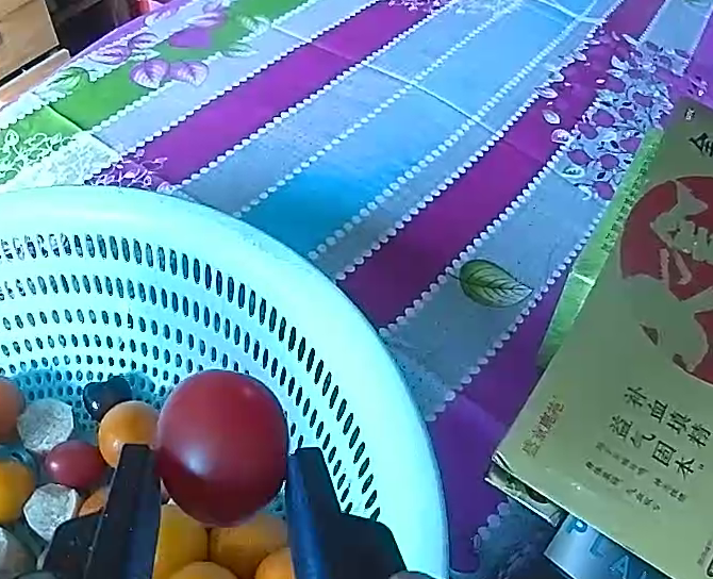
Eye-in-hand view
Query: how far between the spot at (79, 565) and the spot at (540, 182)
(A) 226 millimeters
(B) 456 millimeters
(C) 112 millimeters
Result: B
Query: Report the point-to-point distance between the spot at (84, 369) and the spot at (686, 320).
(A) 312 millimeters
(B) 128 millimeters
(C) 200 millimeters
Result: A
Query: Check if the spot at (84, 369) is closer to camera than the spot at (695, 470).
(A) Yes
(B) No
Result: B
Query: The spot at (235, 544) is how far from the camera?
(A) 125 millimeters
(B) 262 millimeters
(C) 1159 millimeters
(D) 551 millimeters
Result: B
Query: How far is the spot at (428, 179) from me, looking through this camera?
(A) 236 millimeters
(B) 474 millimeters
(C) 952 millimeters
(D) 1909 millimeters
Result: B
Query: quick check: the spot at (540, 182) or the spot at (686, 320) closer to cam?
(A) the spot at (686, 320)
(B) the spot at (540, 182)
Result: A
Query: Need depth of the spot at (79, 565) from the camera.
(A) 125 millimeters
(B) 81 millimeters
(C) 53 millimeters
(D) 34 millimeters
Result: B
